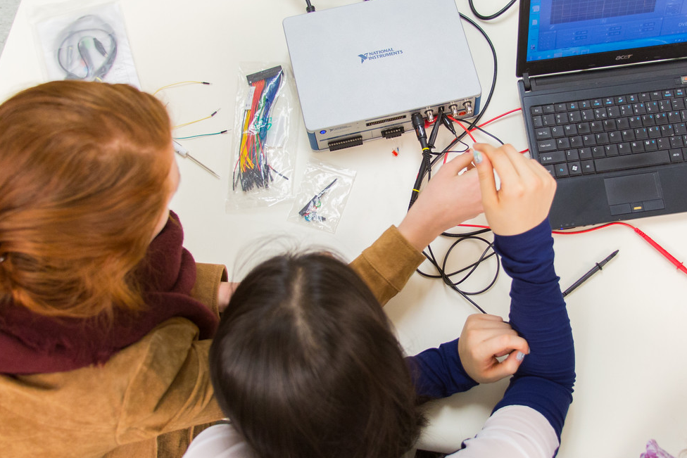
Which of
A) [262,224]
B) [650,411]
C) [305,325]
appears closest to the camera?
[305,325]

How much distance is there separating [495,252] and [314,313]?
1.34 ft

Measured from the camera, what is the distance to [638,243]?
911 millimetres

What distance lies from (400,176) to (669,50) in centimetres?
47

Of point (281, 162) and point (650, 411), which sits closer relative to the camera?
point (650, 411)

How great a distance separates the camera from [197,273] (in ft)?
3.09

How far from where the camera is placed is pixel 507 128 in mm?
997

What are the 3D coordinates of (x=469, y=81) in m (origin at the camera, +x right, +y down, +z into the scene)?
(0.19, -0.22, 0.94)

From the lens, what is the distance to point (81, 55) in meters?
1.11

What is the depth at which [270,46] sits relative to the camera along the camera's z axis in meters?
1.09

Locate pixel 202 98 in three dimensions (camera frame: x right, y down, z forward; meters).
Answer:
(-0.23, -0.21, 1.07)

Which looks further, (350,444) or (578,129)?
(578,129)

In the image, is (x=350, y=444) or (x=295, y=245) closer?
(x=350, y=444)

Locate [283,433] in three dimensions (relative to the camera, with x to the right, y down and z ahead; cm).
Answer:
(-6, 20, 64)

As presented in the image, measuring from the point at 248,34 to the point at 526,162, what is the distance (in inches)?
21.8

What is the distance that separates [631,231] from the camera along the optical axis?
0.92 meters

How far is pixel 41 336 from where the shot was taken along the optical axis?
0.68 meters

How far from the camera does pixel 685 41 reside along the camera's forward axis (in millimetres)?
935

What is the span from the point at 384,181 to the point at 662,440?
1.79 feet

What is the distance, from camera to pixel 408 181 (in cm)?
100

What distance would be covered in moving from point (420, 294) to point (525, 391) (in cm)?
22

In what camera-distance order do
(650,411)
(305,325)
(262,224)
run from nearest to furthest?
(305,325) → (650,411) → (262,224)

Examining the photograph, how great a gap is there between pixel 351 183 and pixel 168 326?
0.35 meters
